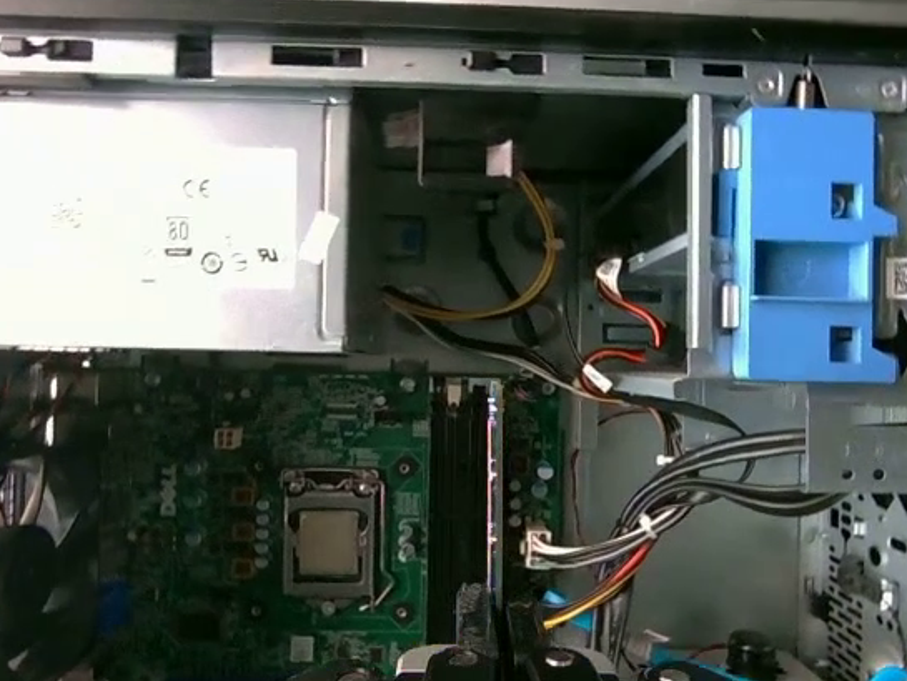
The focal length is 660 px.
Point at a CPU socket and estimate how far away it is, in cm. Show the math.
Pixel: (332, 505)
Opposite edges: (332, 468), (332, 598)
Size in the image = 598 - 468 = 130 px
Real size ~ 6.6 cm
Distance from the camera = focal length * real size / size in the image = 660 * 6.6 / 130 = 33.5 cm
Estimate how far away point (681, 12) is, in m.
0.19
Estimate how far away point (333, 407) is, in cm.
34.2
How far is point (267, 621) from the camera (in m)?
0.34
